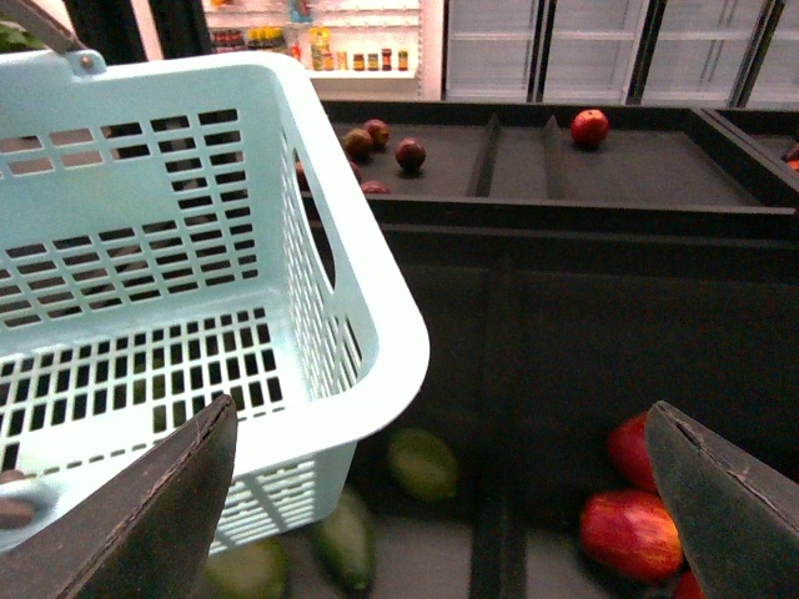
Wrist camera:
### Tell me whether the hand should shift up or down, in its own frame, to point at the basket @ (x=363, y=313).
Down.

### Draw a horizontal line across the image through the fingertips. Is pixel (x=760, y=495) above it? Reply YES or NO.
NO.

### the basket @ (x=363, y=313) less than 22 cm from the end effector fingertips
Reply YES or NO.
YES.

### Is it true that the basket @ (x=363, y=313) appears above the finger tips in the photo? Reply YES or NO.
YES.

